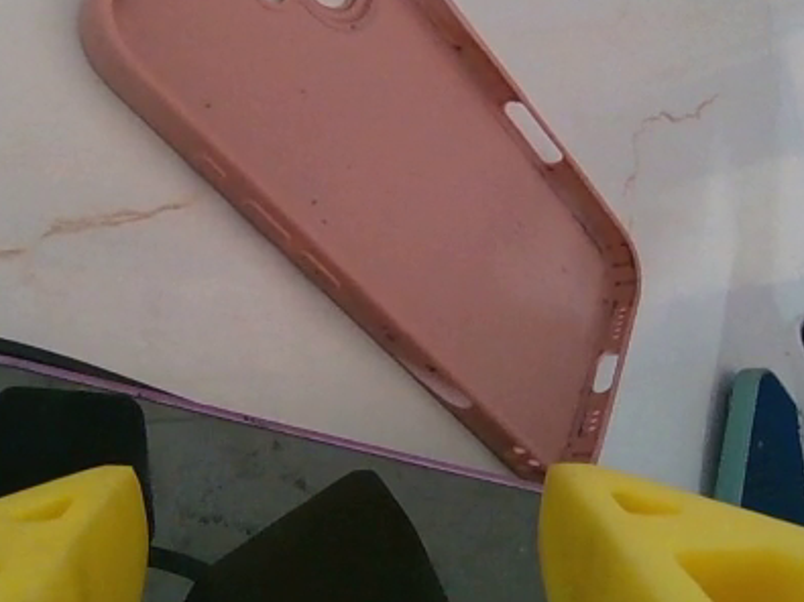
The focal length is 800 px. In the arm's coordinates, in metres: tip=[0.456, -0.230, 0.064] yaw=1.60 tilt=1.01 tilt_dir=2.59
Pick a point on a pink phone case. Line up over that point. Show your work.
Pink phone case: at (357, 129)
Where the gripper would land: (190, 504)
Error right in the picture ≈ 0.038 m
Error up in the picture ≈ 0.073 m
Picture right, in the arm's axes = (cos(yaw), sin(yaw)) = (cos(1.60), sin(1.60)) = (-0.029, 1.000)
Picture up, in the arm's axes = (-sin(yaw), cos(yaw)) = (-1.000, -0.029)
Move = error right × picture right + error up × picture up = 0.038 × (-0.029, 1.000) + 0.073 × (-1.000, -0.029) = (-0.074, 0.036) m
Target = tip + move = (0.456, -0.230) + (-0.074, 0.036) = (0.382, -0.194) m
Length of the move = √((-0.074)² + 0.036²) = 0.082 m
Lined up to begin with (within 0.02 m)? 0.082 ≥ 0.02, so no
